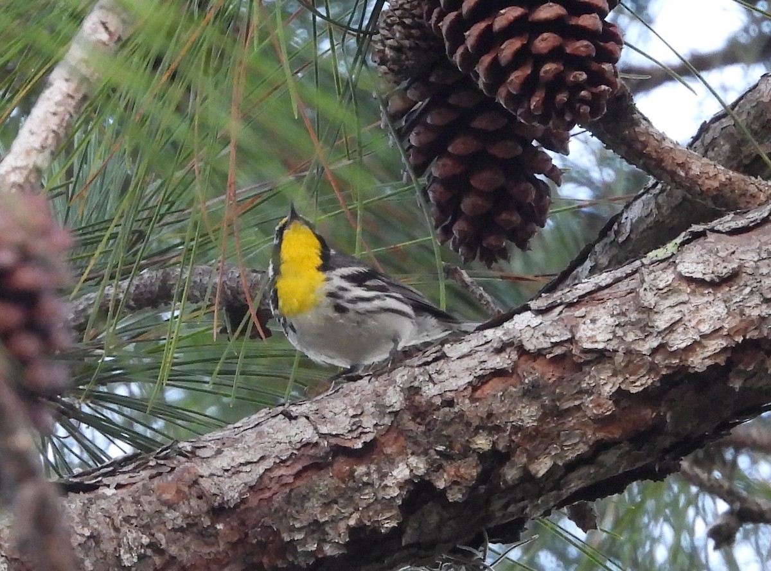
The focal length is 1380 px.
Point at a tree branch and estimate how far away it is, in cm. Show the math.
Pixel: (169, 292)
Endpoints: (72, 303), (263, 286)
Span in the image = √((263 - 72)² + (303 - 286)²) = 192 px
Real span ≈ 9.3 cm
Depth = focal length · real span / span in the image = 1380 · 9.3 / 192 = 66.8 cm
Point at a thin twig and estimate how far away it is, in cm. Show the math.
Pixel: (473, 289)
Endpoints: (444, 263), (500, 315)
Span in the image = √((500 - 444)² + (315 - 263)²) = 76 px
Real span ≈ 3.6 cm
Depth = focal length · real span / span in the image = 1380 · 3.6 / 76 = 65.4 cm
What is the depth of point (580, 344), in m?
0.52
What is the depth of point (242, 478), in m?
0.52
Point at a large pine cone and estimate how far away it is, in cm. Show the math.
Pixel: (477, 163)
Endpoints: (423, 77), (525, 246)
Span in the image = √((525 - 423)² + (246 - 77)²) = 197 px
Real span ≈ 8.4 cm
Depth = focal length · real span / span in the image = 1380 · 8.4 / 197 = 58.8 cm
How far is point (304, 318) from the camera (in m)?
0.73
